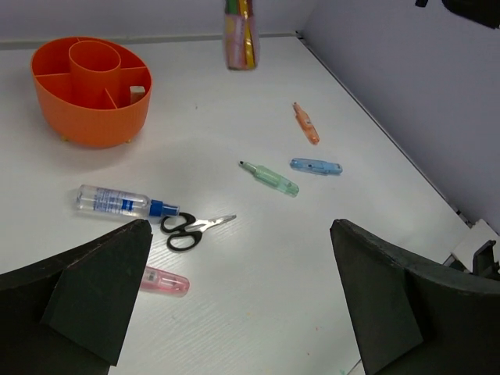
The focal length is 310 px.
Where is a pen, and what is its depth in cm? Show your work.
Position in the image: (264, 175)
Endpoints: (240, 162), (297, 192)
Apparent size = √((297 − 240)² + (192 − 162)²) = 64 px
Real size ≈ 11.6 cm
Depth = focal length × real size / apparent size = 310 × 11.6 / 64 = 56.2 cm
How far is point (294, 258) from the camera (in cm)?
48.2
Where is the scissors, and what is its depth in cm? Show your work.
Position in the image: (191, 230)
Endpoints: (169, 235), (235, 217)
Apparent size = √((235 − 169)² + (235 − 217)²) = 68 px
Real size ≈ 10.6 cm
Depth = focal length × real size / apparent size = 310 × 10.6 / 68 = 48.3 cm
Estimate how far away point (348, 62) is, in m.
0.859
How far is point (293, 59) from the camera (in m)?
0.807
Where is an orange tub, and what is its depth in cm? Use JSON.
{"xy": [83, 76], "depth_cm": 37.9}
